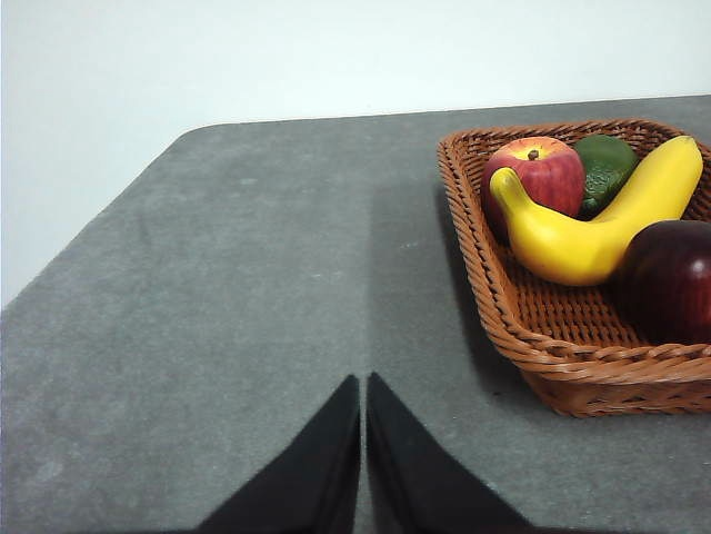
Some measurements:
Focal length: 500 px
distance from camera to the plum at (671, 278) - 24.8 centimetres
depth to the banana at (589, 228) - 29.8 centimetres
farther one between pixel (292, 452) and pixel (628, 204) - pixel (628, 204)
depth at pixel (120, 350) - 31.5 centimetres
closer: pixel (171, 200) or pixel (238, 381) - pixel (238, 381)
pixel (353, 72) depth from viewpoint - 67.1 centimetres
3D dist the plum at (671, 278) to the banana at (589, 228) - 6.0 centimetres
